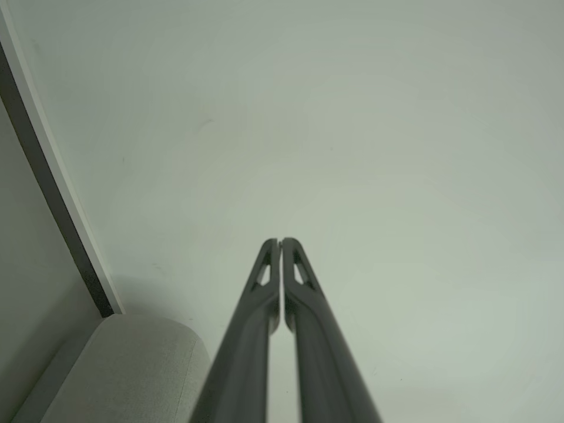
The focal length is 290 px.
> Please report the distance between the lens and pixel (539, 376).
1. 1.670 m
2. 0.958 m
2
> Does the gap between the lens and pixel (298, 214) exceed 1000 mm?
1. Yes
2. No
2
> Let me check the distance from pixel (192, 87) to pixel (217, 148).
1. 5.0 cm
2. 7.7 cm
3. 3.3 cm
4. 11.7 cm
4
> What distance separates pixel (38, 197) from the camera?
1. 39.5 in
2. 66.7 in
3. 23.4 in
3
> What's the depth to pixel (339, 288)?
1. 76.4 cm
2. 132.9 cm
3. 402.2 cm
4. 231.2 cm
1
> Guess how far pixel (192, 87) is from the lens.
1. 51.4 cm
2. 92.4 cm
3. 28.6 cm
1
